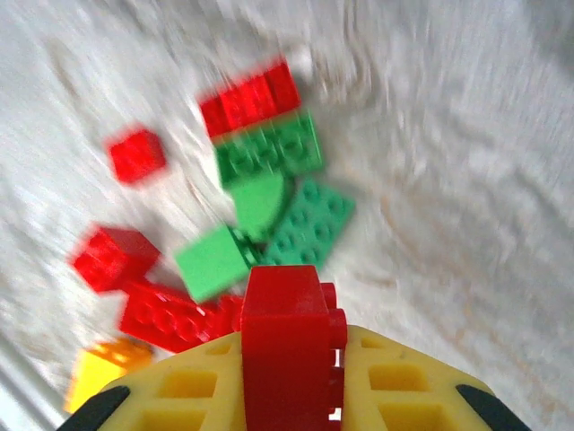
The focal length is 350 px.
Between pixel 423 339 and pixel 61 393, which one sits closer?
pixel 423 339

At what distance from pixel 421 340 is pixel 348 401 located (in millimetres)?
155

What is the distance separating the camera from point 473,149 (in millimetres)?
199

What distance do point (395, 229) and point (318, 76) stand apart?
11.1cm

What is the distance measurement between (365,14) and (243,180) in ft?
0.443

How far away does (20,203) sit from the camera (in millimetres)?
287

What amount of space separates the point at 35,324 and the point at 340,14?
0.319 metres

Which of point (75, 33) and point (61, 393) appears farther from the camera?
point (75, 33)

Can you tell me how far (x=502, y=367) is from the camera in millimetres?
183

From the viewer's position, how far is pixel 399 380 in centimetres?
7.1

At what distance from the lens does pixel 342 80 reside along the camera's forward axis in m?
0.225

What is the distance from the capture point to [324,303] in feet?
0.265

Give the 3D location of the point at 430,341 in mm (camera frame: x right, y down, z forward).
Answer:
(79, 70, 193)

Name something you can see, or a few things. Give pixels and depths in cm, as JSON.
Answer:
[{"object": "red brick", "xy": [285, 332], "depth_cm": 7.5}]

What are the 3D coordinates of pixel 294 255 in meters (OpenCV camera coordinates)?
(0.004, 0.022, 0.199)

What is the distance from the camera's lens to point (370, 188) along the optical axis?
0.212 meters

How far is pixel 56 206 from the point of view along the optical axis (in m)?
0.276

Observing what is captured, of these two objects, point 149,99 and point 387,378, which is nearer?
point 387,378
